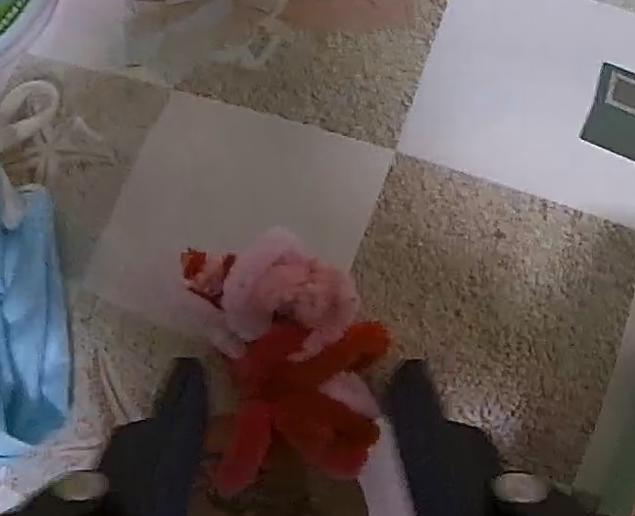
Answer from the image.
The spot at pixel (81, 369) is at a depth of 14.6 cm.
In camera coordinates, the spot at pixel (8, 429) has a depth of 13.4 cm.
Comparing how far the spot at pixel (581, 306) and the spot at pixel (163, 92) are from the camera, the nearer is the spot at pixel (581, 306).
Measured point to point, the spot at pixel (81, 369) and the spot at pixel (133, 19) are 10.8 cm apart.
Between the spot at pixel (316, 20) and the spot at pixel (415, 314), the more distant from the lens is the spot at pixel (316, 20).
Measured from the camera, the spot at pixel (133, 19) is 17.2 cm away.
